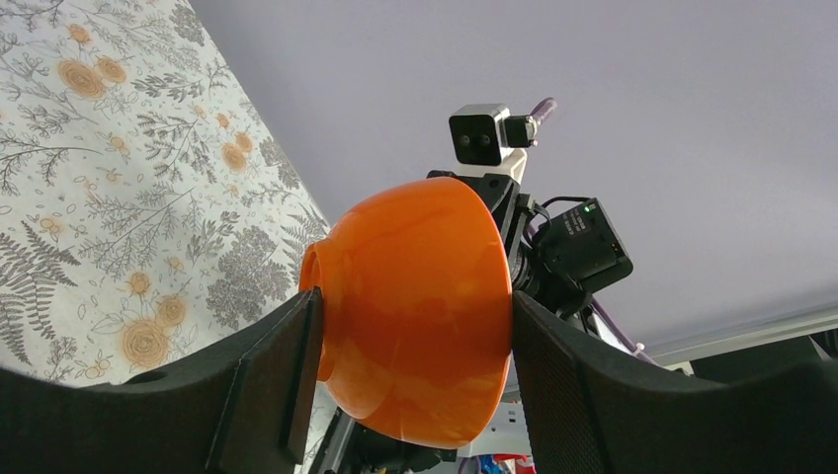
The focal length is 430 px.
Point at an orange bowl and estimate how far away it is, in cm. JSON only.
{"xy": [405, 267], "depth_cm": 13.4}
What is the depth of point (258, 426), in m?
0.088
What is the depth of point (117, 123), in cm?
42.7
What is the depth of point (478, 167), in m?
0.333
